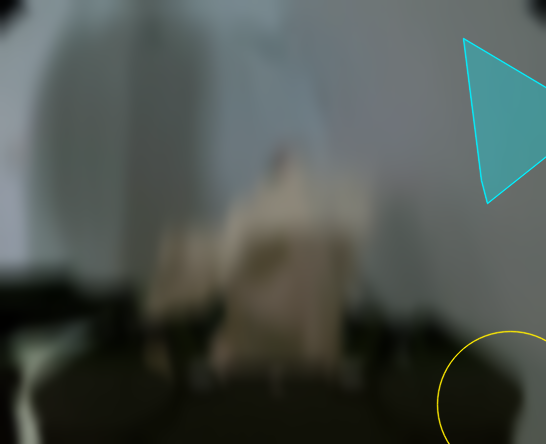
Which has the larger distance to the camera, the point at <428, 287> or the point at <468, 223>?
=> Between the point at <428, 287> and the point at <468, 223>, the one lying at greater depth is the point at <428, 287>.
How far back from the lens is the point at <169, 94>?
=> By my estimate, the point at <169, 94> is 10.9 inches from the camera.
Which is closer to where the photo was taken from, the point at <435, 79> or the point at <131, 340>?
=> Comparing the point at <435, 79> and the point at <131, 340>, the smaller distance from the camera belongs to the point at <131, 340>.
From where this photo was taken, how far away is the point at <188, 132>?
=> Along the camera's viewing axis, the point at <188, 132> is 11.8 inches out.
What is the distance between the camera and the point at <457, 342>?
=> The camera is separated from the point at <457, 342> by 2.5 inches.
